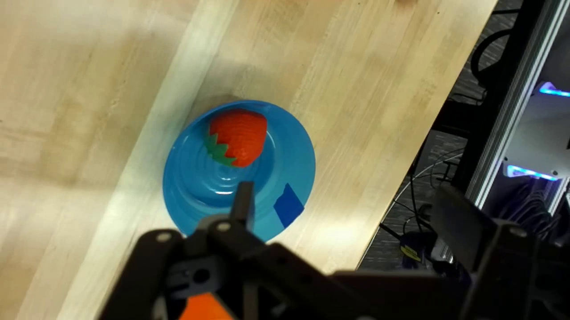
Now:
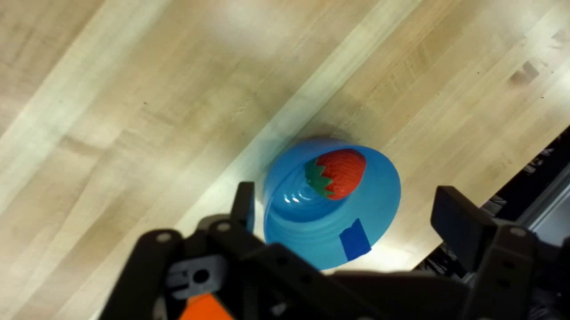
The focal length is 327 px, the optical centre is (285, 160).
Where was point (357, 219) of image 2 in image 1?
[287, 185]
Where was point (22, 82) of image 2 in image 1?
out of view
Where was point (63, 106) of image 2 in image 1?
out of view
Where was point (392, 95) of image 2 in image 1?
[277, 48]
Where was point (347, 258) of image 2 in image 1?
[283, 225]
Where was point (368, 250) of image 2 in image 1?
[302, 210]
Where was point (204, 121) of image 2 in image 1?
[76, 124]
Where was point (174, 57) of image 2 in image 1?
[15, 64]
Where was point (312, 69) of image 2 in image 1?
[176, 40]
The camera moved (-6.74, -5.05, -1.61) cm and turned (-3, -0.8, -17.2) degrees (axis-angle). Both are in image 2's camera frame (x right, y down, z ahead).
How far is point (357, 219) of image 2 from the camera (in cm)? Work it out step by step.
Same point in image 1: (287, 185)
Lens distortion: small
Without the rotation = (287, 185) rotated by (3, 0.8, 17.2) degrees = (287, 168)
Parallax in x = 287 - 357 = -70 px
Pixels from centre = 287 - 285 = 2 px
Depth = (focal length * move right - pixels from centre * move ahead) / parallax = (327 * (-6.74) - 2 * (-1.61)) / (-70) = (-2203.98 - (-3.22)) / (-70) = -2200.76 / (-70) = 31.4 cm
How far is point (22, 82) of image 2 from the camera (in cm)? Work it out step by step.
Same point in image 1: out of view, so can't triangulate
Depth by eye: about 20.7 cm
